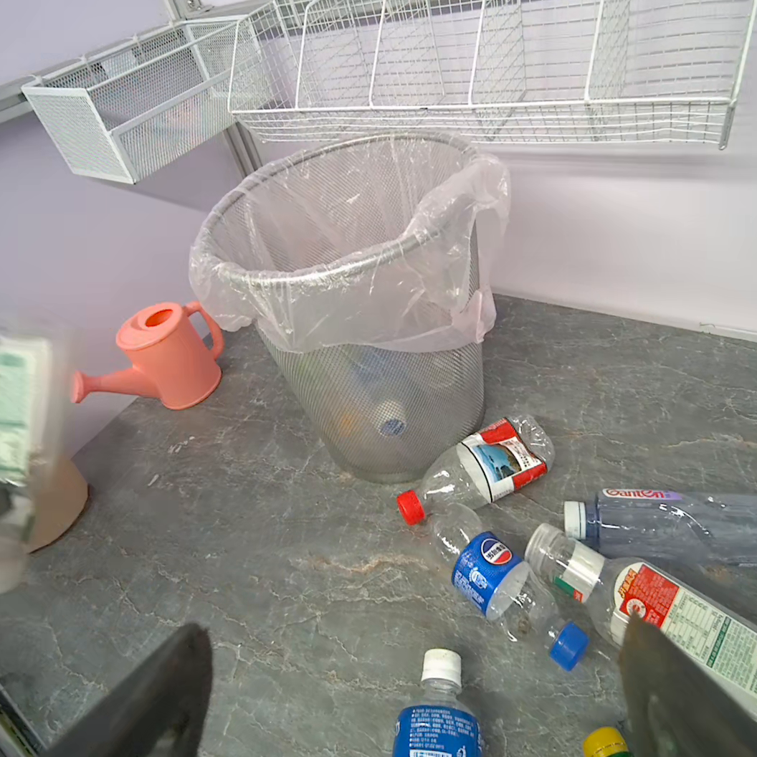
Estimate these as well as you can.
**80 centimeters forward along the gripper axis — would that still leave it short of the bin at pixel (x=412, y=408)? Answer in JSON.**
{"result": false}

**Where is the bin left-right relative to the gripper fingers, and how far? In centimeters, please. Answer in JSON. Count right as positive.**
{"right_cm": 0.3}

